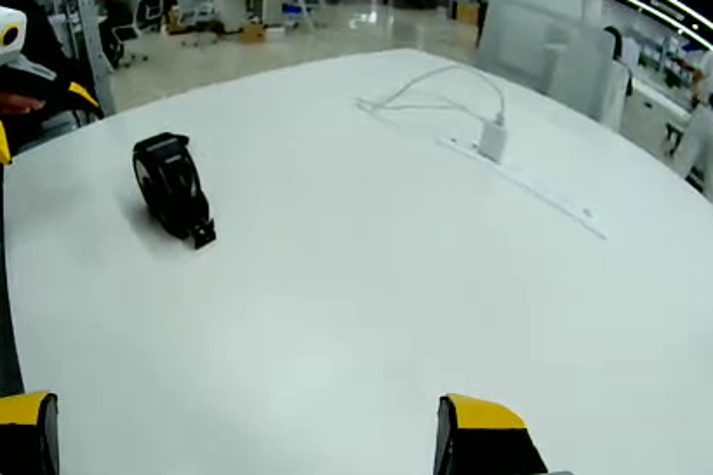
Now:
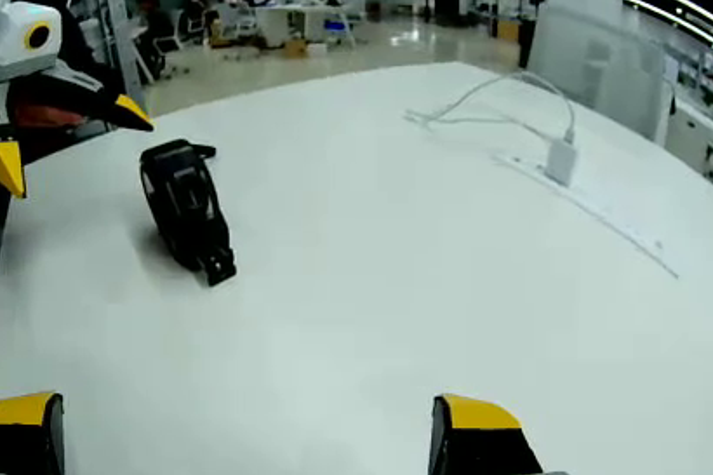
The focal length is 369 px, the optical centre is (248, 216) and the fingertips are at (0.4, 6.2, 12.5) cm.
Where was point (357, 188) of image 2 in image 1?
[314, 168]
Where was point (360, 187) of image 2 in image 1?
[316, 167]
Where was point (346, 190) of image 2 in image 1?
[305, 170]
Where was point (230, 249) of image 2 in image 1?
[210, 219]
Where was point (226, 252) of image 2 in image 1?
[207, 221]
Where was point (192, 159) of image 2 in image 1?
[177, 148]
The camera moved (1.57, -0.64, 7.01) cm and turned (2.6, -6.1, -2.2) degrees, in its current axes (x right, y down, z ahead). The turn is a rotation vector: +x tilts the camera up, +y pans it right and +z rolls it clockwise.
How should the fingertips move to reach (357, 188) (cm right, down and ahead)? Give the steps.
In image 1: (314, 168)
Lens distortion: small
With the camera's turn undone = (314, 168) rotated by (-2.6, 6.1, 2.2) degrees = (357, 187)
Shift in y = 187 - 188 = -1 px, too small to triangulate
Depth ≈ 33.9 cm
Right of the camera ≈ 10.3 cm
Down from the camera ≈ -2.6 cm
From the fingertips = (right, down, depth) - fingertips = (10.3, -2.6, 33.9) - (0.4, 6.2, 12.5) = (9.9, -8.8, 21.4) cm
Would closing now pinch that exact spot? no
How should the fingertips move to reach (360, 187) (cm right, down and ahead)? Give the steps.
In image 1: (316, 167)
Lens distortion: small
With the camera's turn undone = (316, 167) rotated by (-2.6, 6.1, 2.2) degrees = (359, 186)
Shift in x = 359 - 360 = -1 px, too small to triangulate
Depth ≈ 34.0 cm
Right of the camera ≈ 10.7 cm
Down from the camera ≈ -2.8 cm
From the fingertips = (right, down, depth) - fingertips = (10.7, -2.8, 34.0) - (0.4, 6.2, 12.5) = (10.3, -9.0, 21.5) cm
Would closing now pinch that exact spot? no
